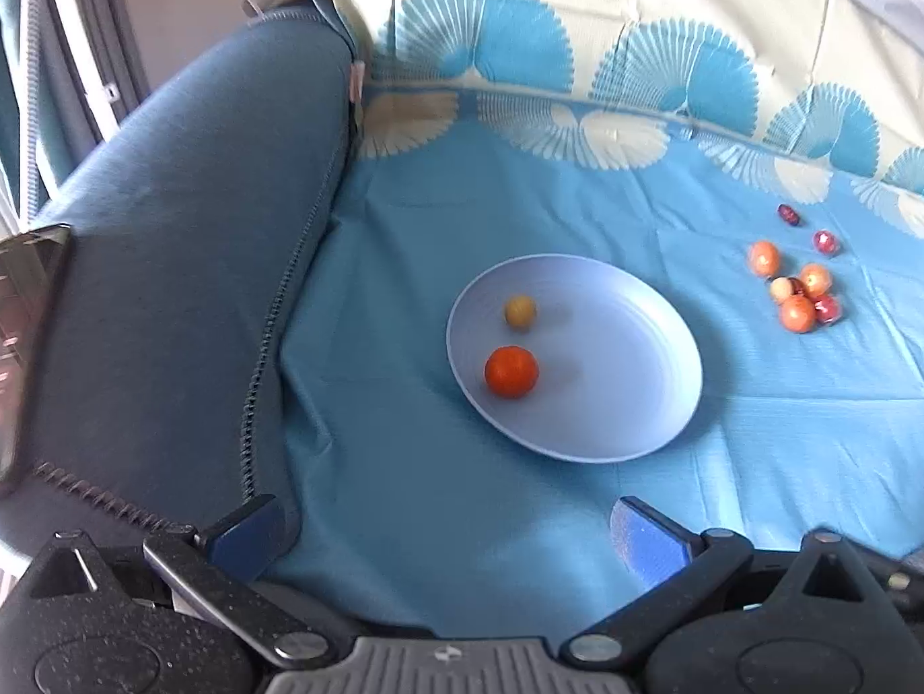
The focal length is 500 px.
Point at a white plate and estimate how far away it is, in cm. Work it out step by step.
Location: (617, 389)
Edge pixels: (457, 300), (690, 416)
Size in pixels = sqrt((690 - 457)^2 + (416 - 300)^2) = 260 px
True size ≈ 19.6 cm
Depth = focal length * true size / size in pixels = 500 * 19.6 / 260 = 37.7 cm
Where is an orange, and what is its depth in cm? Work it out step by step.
Location: (512, 371)
Edge pixels: (484, 371), (538, 371)
Size in pixels = 538 - 484 = 54 px
True size ≈ 3.8 cm
Depth = focal length * true size / size in pixels = 500 * 3.8 / 54 = 35.2 cm
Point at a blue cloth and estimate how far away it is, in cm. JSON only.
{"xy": [437, 523], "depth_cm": 30.1}
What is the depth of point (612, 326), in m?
0.395
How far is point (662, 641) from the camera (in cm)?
6.0
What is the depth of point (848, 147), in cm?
57.2
